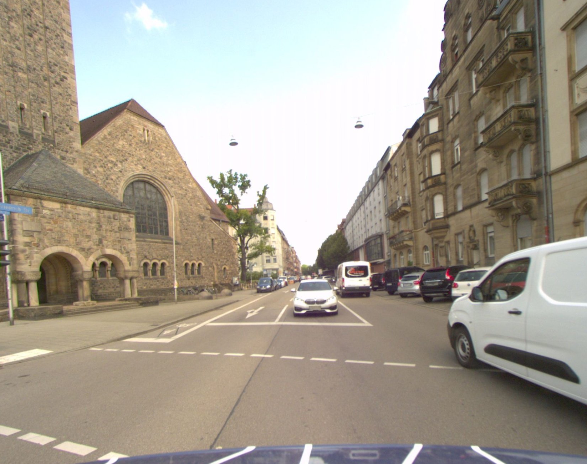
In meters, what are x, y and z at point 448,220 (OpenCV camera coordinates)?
(12.77, -0.89, 26.56)

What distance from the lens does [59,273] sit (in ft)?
79.1

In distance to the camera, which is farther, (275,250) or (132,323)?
(275,250)

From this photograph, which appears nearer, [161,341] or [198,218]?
[161,341]

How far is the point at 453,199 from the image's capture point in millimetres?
25763

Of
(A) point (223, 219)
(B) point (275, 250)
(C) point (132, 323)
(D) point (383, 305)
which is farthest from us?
(B) point (275, 250)

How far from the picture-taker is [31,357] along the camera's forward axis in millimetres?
9030

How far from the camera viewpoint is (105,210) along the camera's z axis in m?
22.1

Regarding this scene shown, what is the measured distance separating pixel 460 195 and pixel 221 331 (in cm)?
2151

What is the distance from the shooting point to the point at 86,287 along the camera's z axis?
66.2 feet

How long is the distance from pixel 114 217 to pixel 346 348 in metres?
20.5

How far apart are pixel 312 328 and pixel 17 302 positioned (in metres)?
16.6

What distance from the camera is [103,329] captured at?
42.6 ft

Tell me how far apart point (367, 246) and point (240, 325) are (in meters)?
51.0

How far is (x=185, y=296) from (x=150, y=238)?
687 cm

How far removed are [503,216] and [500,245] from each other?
1956 millimetres

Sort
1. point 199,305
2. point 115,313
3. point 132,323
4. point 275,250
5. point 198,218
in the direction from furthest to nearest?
point 275,250, point 198,218, point 199,305, point 115,313, point 132,323

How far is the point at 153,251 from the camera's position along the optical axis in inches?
1313

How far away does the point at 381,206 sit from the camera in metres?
52.2

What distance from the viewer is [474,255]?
23078mm

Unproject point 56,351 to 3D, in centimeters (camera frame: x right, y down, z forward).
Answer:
(-701, 358, 954)

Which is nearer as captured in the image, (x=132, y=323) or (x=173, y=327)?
(x=173, y=327)

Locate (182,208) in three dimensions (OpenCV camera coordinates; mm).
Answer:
(-12221, -2326, 37775)
